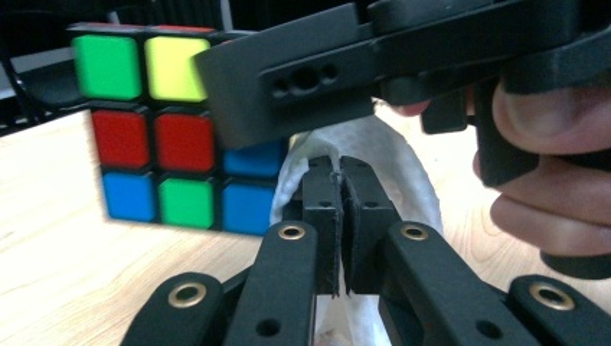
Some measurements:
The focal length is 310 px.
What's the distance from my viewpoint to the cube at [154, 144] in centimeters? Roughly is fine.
Somewhere near 8 cm.
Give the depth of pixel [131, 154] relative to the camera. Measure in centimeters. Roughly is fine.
Maybe 8 cm.
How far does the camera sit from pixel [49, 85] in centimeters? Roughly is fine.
About 94 cm.
